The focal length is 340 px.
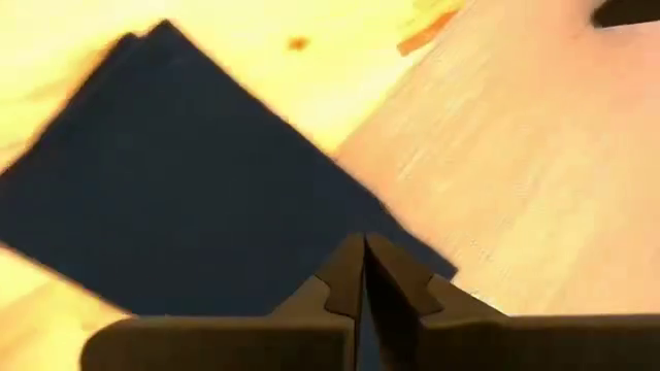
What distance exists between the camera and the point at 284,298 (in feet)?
0.642

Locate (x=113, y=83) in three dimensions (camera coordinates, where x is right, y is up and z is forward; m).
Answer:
(-0.109, 0.052, 0.164)

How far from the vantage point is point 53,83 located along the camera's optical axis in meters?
0.155

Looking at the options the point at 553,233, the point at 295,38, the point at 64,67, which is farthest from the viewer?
the point at 553,233

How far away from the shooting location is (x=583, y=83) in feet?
0.931

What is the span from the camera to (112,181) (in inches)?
6.46

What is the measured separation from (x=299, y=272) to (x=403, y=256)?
0.125m

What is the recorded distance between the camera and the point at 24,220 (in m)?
0.152

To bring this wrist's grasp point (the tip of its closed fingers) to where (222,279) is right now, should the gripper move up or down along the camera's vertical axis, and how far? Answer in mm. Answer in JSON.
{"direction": "down", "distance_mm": 31}

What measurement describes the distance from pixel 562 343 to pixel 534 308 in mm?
283

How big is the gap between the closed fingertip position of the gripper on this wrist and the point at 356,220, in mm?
102

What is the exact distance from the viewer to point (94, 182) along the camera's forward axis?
0.161 metres

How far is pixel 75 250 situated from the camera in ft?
0.521

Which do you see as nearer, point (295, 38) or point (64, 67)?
point (64, 67)

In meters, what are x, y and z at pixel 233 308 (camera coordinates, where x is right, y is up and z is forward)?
(-0.055, -0.067, 0.185)

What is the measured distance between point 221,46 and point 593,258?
34.1 cm

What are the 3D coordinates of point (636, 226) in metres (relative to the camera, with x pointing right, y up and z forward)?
(0.287, -0.036, 0.312)

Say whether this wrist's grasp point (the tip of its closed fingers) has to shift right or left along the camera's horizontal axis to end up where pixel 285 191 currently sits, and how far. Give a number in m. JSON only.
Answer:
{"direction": "left", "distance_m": 0.038}

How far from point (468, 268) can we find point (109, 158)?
0.773ft

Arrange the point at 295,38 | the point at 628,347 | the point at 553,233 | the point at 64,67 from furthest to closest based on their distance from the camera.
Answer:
the point at 553,233, the point at 295,38, the point at 64,67, the point at 628,347

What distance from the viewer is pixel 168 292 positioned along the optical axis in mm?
173

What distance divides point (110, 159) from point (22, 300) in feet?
0.246

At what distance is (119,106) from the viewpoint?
0.540 ft

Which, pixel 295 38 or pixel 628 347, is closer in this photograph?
pixel 628 347

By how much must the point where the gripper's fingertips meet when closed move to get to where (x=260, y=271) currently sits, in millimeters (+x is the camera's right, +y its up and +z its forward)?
(-51, -28, 81)

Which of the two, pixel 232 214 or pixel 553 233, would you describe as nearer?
pixel 232 214

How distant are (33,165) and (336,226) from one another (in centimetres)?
15.5
